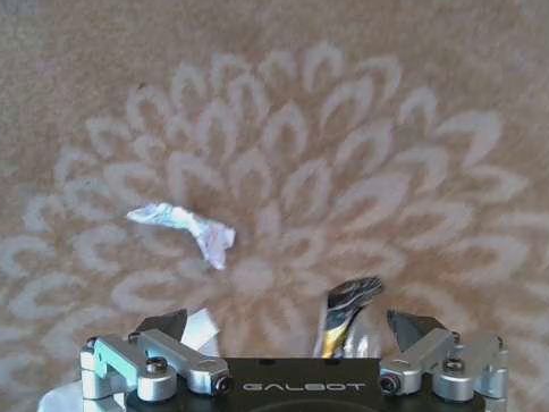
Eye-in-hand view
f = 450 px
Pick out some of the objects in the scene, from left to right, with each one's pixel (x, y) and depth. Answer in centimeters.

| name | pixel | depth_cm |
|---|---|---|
| crumpled silver wrapper | [212, 237] | 34.9 |
| black yellow snack wrapper | [344, 302] | 27.3 |

